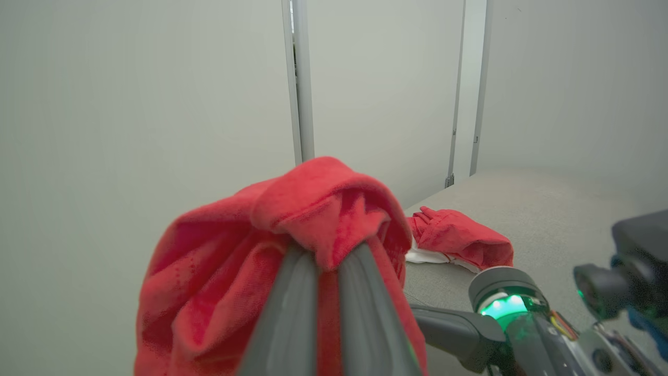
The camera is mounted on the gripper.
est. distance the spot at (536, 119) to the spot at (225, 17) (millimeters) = 1217
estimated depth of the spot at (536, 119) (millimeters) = 1057
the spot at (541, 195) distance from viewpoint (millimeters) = 796
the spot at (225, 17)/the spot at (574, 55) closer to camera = spot at (225, 17)
